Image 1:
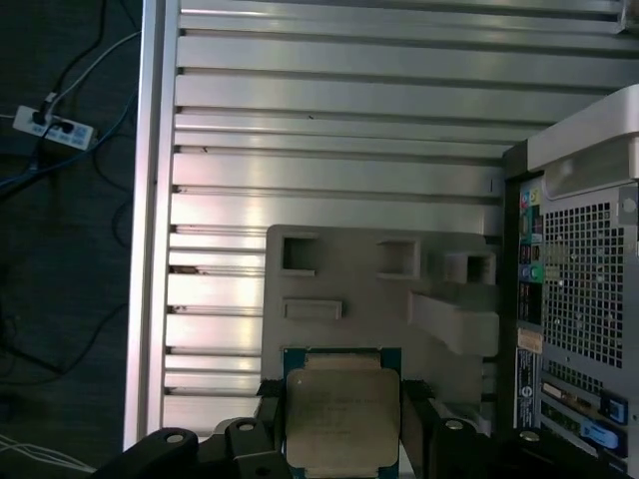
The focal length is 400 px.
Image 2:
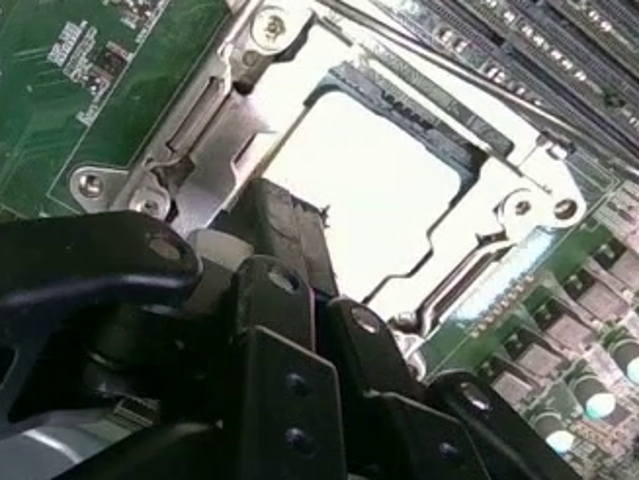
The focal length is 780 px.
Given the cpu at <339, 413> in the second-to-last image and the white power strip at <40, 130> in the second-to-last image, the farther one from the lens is the white power strip.
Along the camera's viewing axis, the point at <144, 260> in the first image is 0.38 m out.
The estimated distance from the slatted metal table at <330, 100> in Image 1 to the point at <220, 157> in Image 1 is 0.12 m.
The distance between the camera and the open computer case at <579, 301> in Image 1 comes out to 0.29 m.
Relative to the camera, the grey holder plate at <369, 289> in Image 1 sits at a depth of 0.38 m.
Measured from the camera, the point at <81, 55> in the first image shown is 1.18 m away.
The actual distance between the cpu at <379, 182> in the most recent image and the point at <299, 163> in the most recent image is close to 0.02 m.
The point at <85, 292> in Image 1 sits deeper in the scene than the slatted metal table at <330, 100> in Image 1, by 0.77 m.
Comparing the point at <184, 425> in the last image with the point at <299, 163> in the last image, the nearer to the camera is the point at <184, 425> in the last image.
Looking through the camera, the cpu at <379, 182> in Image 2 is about 0.17 m away.
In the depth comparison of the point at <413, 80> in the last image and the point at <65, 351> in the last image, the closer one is the point at <65, 351> in the last image.
